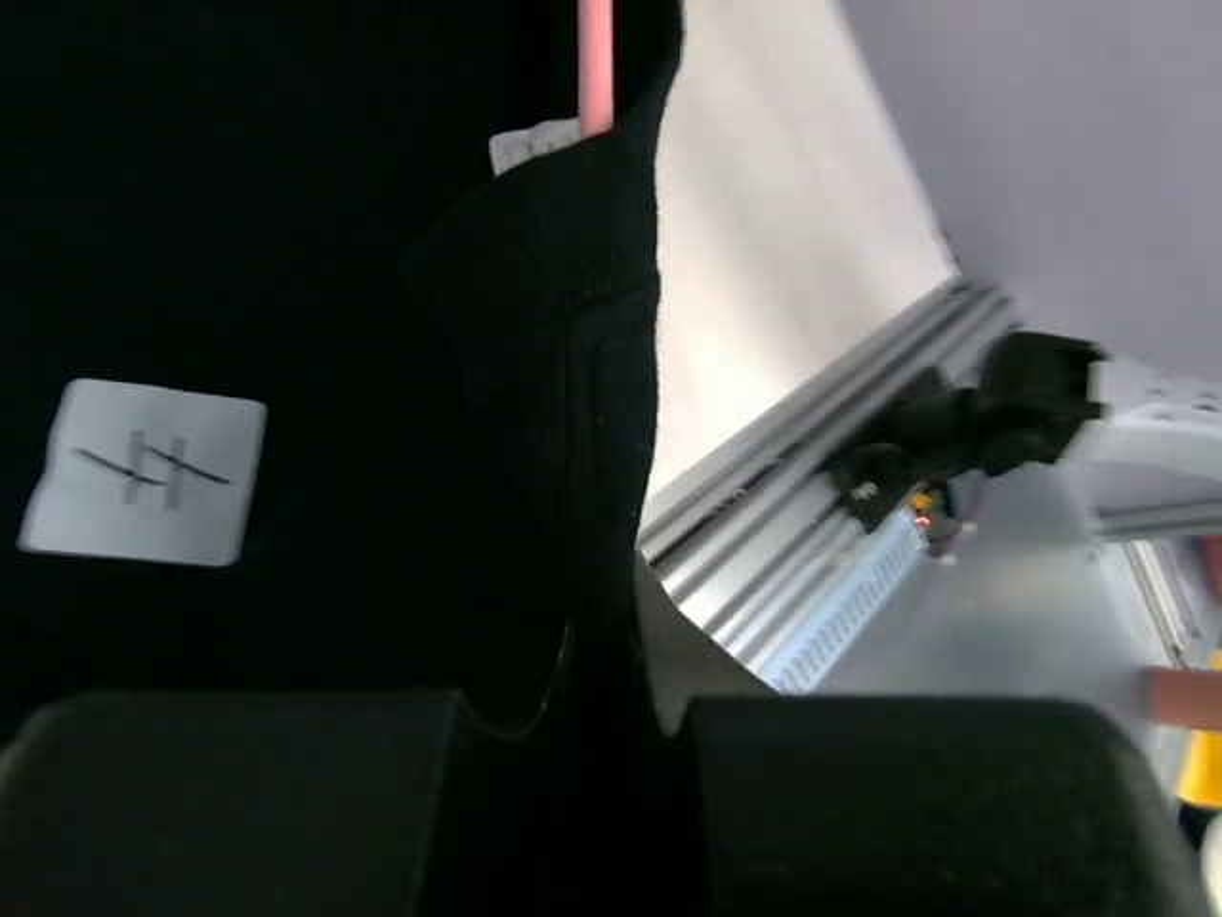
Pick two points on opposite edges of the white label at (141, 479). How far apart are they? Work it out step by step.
Actual size ≈ 7.1 cm
Opposite edges: (130, 557), (154, 389)
Size in the image = sqrt((154 - 130)^2 + (557 - 389)^2) = 170 px
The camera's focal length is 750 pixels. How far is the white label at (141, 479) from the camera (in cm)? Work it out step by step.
Distance from the camera = focal length * actual size / size in the image = 750 * 7.1 / 170 = 31.3 cm
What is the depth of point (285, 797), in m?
0.031
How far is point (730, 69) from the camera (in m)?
0.582
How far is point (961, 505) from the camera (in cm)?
65.9
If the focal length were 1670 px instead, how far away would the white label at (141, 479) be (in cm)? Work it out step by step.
Distance from the camera = focal length * actual size / size in the image = 1670 * 7.1 / 170 = 69.7 cm
